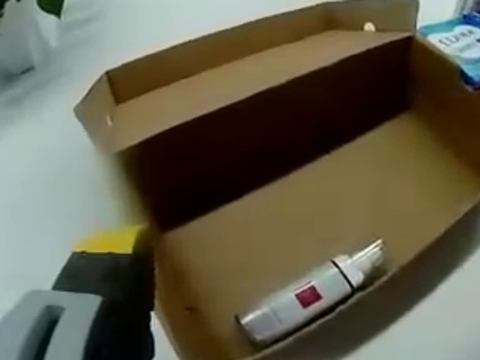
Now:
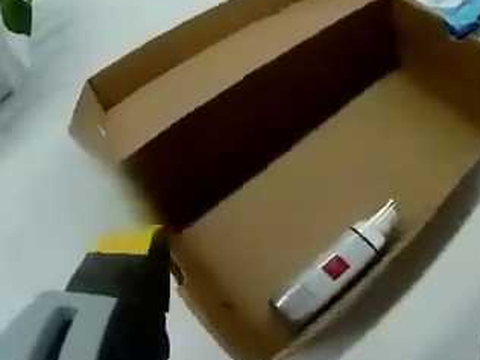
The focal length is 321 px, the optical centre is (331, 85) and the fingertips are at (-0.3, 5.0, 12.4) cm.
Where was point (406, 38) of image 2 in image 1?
[420, 82]
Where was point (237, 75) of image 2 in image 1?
[246, 92]
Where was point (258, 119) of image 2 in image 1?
[261, 138]
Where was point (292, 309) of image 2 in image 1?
[257, 328]
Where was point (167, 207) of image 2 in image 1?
[157, 208]
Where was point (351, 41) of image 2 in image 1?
[366, 77]
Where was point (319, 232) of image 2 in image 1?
[302, 257]
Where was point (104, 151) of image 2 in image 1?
[105, 140]
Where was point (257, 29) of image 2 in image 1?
[276, 53]
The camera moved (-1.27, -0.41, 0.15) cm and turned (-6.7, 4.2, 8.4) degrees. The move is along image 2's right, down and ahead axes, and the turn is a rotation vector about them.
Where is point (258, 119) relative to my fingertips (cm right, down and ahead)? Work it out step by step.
Match in image 1: (261, 138)
Lens distortion: small
Without the rotation = (261, 138) rotated by (6.7, -4.2, -8.4) degrees = (243, 112)
Shift in x = 243 - 258 = -15 px
Pixels from centre = 243 - 331 = -88 px
Depth = (focal length × move right - pixels from centre × move ahead) / shift = (321 × (-1.27) - (-88) × 0.15) / (-15) = (-407.67 - (-13.2)) / (-15) = -394.47 / (-15) = 26.3 cm
Right of the camera = (x - centre x) × depth / focal length = (258 - 331) × 26.3 / 321 = -6.0 cm
Down from the camera = (y - centre y) × depth / focal length = (119 - 85) × 26.3 / 321 = 2.8 cm
Offset = (right, down, depth) - fingertips = (-6.0, 2.8, 26.3) - (-0.3, 5.0, 12.4) = (-5.7, -2.2, 13.9) cm
Would the fingertips close on that exact spot? no
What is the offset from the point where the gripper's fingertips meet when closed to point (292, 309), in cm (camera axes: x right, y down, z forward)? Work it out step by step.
Match in image 1: (257, 328)
Lens distortion: too large to triangulate
Depth by eye ≈ 17.2 cm
Right of the camera ≈ -2.5 cm
Down from the camera ≈ 14.7 cm
Offset = (right, down, depth) - fingertips = (-2.5, 14.7, 17.2) - (-0.3, 5.0, 12.4) = (-2.2, 9.7, 4.8) cm
Would the fingertips close on that exact spot? no
